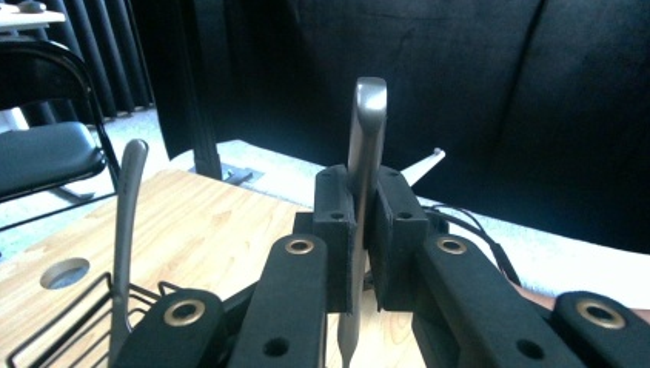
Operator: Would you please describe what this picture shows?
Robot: A black two-jawed gripper holds a silvery metal object upright over a light wooden table, with a wire rack and another slim handle to the left, and a chair and dark curtains in the background.
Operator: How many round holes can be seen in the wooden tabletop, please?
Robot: There is one round hole visible in the tabletop.
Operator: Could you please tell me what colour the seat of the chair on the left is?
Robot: Black
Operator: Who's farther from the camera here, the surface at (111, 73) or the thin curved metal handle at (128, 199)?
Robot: The surface at (111, 73)
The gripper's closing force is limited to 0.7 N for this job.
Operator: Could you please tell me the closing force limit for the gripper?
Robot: 0.7 N
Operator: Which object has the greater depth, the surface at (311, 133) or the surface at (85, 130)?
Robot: The surface at (311, 133)
